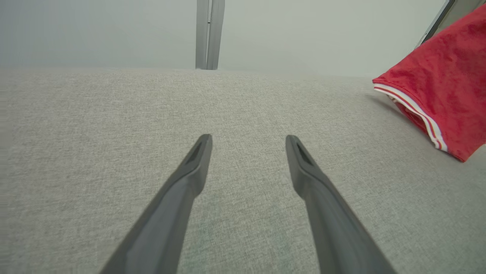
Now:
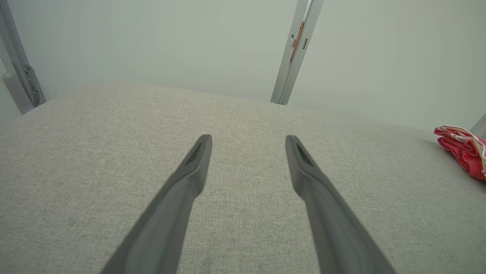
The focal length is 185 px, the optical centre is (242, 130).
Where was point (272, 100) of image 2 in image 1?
[198, 66]
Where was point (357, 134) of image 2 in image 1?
[296, 95]
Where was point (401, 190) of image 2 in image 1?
[359, 168]
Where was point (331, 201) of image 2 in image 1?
on the gripper
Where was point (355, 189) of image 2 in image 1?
hidden
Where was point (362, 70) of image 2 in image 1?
[295, 16]
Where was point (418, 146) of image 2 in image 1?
[364, 98]
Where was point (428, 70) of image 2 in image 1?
[361, 12]
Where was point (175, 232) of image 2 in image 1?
on the gripper
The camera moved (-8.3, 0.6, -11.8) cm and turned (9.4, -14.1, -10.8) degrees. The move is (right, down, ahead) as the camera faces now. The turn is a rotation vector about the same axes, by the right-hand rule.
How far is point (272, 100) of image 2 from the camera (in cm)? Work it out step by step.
Same point in image 1: (198, 66)
Lens distortion: small
Without the rotation = (198, 66) rotated by (-9.4, 14.1, 10.8) degrees = (254, 97)
Shift in x = 254 − 272 = -18 px
Pixels from centre = 254 − 242 = 12 px
Depth = (focal length × move right − pixels from centre × move ahead) ÷ shift = (185 × (-8.3) − 12 × (-11.8)) ÷ (-18) = (-1535.5 − (-141.6)) ÷ (-18) = -1393.9 ÷ (-18) = 77.4 cm
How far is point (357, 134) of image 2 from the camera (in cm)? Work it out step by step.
Same point in image 1: (296, 95)
Lens distortion: small
Without the rotation = (296, 95) rotated by (-9.4, 14.1, 10.8) degrees = (353, 140)
Shift in y = 140 − 134 = 6 px, too small to triangulate
Estimated depth ≈ 39.0 cm
